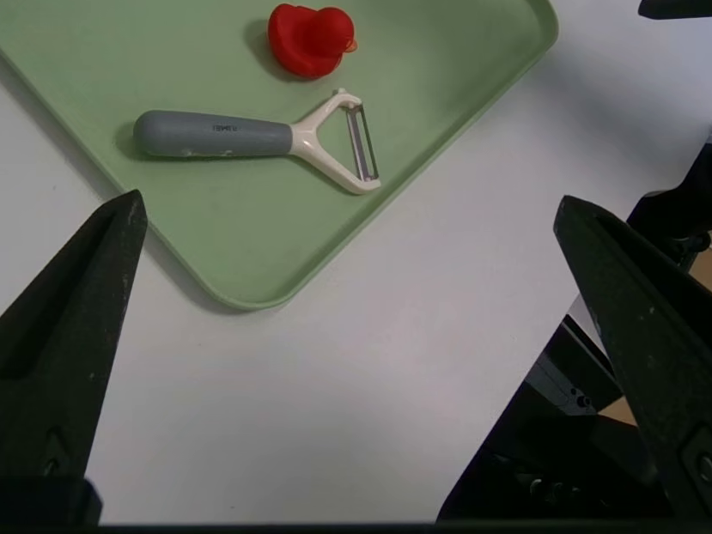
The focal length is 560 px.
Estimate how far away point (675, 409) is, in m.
0.084
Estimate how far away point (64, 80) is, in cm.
28.7
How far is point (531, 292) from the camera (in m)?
0.368
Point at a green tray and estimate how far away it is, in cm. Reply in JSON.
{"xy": [122, 3], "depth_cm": 31.4}
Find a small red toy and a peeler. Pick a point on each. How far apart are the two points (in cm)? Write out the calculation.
Small red toy: at (313, 41), depth ≈ 32.5 cm
Peeler: at (175, 133), depth ≈ 27.9 cm
Gap across the image ≈ 9.3 cm
Depth gap = 32.5 − 27.9 = 4.6 cm
Straight-line distance = √(gap across the image² + depth gap²) = √(9.3² + 4.6²) = 10.4 cm
